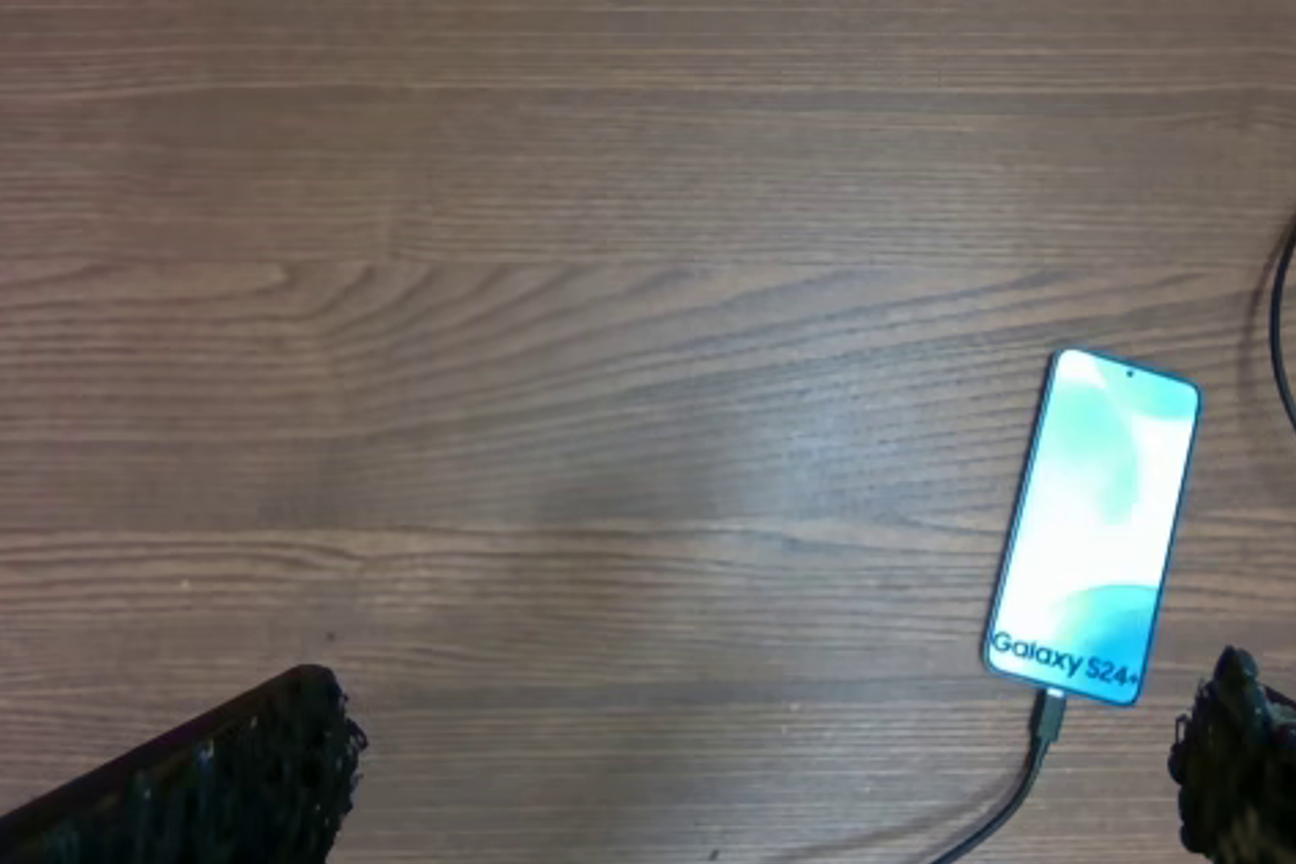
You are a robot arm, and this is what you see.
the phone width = 8 cm.
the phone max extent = 16 cm.
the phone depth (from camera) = 42 cm.
